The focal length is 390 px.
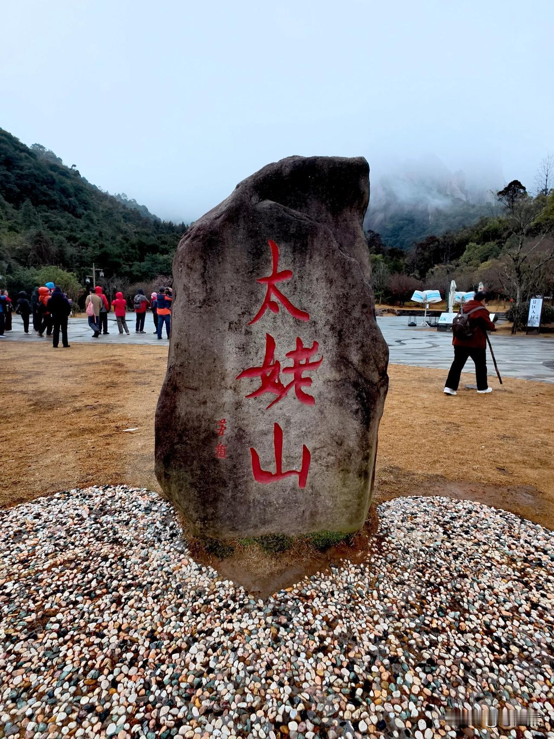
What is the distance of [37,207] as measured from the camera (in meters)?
46.8

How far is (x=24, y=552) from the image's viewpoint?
2602 mm

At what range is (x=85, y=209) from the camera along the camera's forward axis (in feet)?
176

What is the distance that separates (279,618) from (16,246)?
3856cm

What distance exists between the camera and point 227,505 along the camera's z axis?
2500mm

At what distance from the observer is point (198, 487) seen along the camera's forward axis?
250 centimetres

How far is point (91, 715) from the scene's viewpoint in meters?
1.62

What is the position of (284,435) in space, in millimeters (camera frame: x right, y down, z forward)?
(46, 419, 2502)

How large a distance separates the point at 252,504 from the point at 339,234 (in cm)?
187

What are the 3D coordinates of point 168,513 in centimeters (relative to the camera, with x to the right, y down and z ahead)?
(-86, 113, 308)

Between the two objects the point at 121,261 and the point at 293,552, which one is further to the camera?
the point at 121,261

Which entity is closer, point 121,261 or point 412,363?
point 412,363

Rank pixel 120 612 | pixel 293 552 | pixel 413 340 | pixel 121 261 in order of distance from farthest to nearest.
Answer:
pixel 121 261
pixel 413 340
pixel 293 552
pixel 120 612

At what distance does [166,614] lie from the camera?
2121mm

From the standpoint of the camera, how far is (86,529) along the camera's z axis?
2.85 m

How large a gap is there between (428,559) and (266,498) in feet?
3.83

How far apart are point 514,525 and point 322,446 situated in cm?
179

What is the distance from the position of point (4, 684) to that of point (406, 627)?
1935mm

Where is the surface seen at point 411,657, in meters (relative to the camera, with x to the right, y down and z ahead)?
(0.66, 1.41, 1.92)

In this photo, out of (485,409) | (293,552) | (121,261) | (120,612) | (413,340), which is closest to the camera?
(120,612)

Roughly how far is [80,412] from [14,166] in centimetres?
5708

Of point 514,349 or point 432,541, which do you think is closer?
point 432,541

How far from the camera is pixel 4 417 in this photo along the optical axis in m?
5.33
